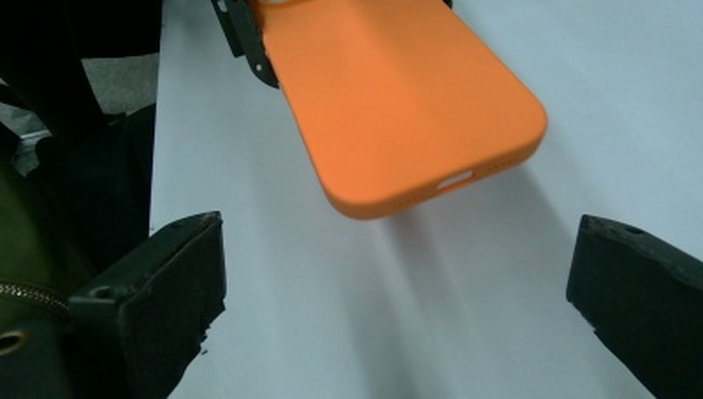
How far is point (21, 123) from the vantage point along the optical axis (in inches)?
41.66

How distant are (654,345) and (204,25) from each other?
13.13 inches

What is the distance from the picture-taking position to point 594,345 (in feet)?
0.502

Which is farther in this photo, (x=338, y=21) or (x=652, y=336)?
(x=338, y=21)

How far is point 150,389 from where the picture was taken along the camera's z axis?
0.206 ft

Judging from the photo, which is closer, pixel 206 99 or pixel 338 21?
pixel 338 21

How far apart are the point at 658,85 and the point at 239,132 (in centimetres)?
25.5

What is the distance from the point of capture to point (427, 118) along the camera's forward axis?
130 millimetres

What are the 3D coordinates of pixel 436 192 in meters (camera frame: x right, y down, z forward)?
(0.027, -0.002, 0.122)

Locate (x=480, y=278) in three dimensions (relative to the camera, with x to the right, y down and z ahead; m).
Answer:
(0.059, 0.036, 0.172)

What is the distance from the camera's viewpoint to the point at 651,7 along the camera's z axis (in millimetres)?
264

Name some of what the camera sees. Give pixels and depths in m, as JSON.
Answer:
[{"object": "case", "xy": [398, 101], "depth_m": 0.137}]

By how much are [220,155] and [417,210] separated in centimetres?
11.9

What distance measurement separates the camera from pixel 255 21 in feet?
0.540

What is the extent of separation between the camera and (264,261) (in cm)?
18.7

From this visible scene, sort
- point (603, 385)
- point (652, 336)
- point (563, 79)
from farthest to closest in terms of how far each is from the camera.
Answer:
point (563, 79) > point (603, 385) > point (652, 336)

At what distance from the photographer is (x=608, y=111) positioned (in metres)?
0.217

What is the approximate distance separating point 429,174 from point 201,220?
67mm
